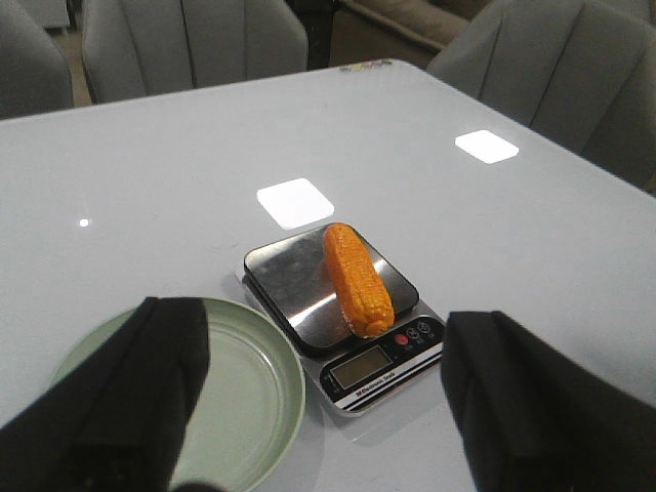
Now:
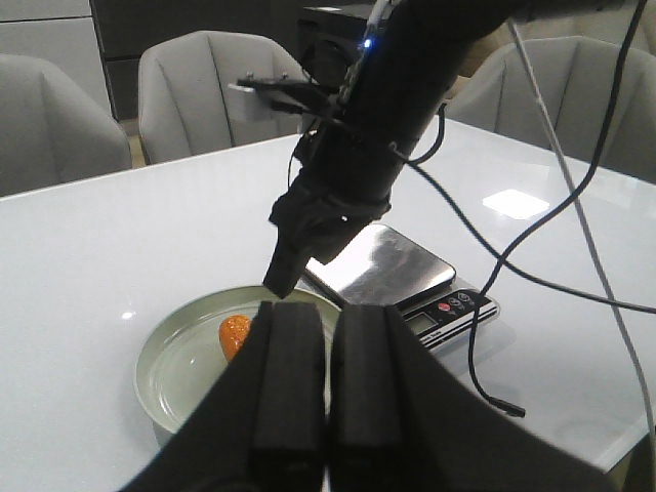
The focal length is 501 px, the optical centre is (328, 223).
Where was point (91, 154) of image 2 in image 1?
[25, 79]
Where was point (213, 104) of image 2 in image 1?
[173, 26]
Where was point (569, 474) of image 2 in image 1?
on the gripper
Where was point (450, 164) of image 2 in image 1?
[428, 138]
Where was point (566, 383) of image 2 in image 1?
hidden
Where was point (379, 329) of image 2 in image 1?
on the gripper
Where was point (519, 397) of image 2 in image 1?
hidden
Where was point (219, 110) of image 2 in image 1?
[180, 34]
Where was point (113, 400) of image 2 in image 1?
hidden
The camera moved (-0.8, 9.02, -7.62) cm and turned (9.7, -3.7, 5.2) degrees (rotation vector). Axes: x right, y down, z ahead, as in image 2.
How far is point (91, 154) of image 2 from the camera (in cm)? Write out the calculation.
Same point in image 1: (25, 79)
Lens distortion: small
Corrected for the turn = (25, 79) rotated by (-9.7, 3.7, -5.2) degrees = (68, 195)
Parallax in y = 195 - 154 = 41 px
Pixels from centre = 195 - 223 = -28 px
Depth = (focal length * move down - pixels from centre * move ahead) / parallax = (501 * 9.02 - (-28) * (-7.62)) / 41 = (4519.02 - 213.36) / 41 = 4305.66 / 41 = 105.0 cm
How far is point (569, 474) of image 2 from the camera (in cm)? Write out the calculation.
Same point in image 1: it moves with the camera, so can't triangulate
Depth by eye ≈ 6.0 cm
